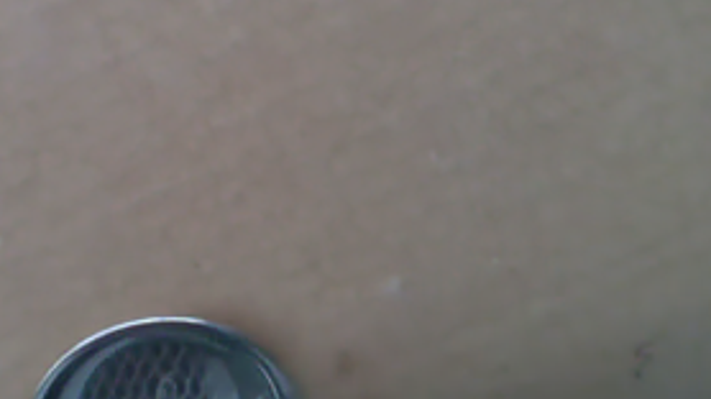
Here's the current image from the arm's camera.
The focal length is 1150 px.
Q: What depth does the camera see point (502, 19) at in centimetres? No need to be exact. Reply in plain English.
A: From the viewpoint of this photo, point (502, 19) is 24cm away.
Q: Estimate how far from the lens the point at (162, 387) is. In centimetres, please. No need to be exact. Reply in plain English.
A: In this image, the depth of the point at (162, 387) is roughly 24cm.
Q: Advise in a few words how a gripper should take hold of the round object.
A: Grip gently by its rim.
Q: Taking 40cm as the threshold, is point (231, 154) beyond it from the camera? Return a boolean.
A: false
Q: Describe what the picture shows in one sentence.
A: A blurry close-up shows a plain brownish surface with a few faint marks, and a round, shiny-rimmed dark grey object partly cut off by the bottom edge.
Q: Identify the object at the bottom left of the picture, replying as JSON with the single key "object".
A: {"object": "round, dark metallic item with a shiny rim and a textured centre"}
